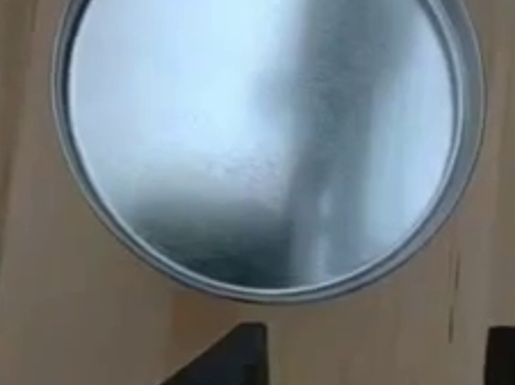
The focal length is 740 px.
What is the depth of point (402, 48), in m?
0.13
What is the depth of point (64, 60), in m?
0.12
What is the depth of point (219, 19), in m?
0.12
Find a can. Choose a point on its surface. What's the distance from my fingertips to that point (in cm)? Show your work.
Where the fingertips would meet: at (390, 363), depth: about 11.0 cm
Can: at (267, 71), depth: about 12.1 cm
Ahead = object depth - fingertip depth = 12.1 - 11.0 = 1.1 cm
Right of the fingertips: about -1.9 cm
Down from the fingertips: about -4.6 cm
Straight-line distance = sqrt(ahead^2 + right^2 + down^2) = sqrt(1.1^2 + (-1.9)^2 + (-4.6)^2) = 5.1 cm
